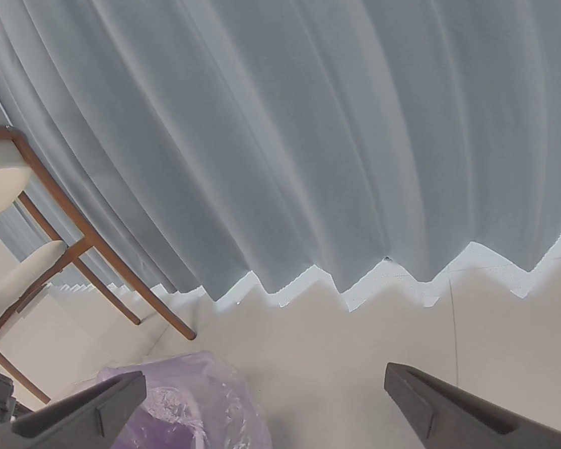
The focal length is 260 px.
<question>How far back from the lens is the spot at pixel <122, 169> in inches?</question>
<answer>It's about 21.5 inches away.</answer>
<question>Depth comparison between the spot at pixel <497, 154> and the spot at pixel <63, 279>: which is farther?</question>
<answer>The spot at pixel <63, 279> is deeper.</answer>
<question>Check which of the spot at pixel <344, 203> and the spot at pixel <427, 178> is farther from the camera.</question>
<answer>The farther one is the spot at pixel <344, 203>.</answer>
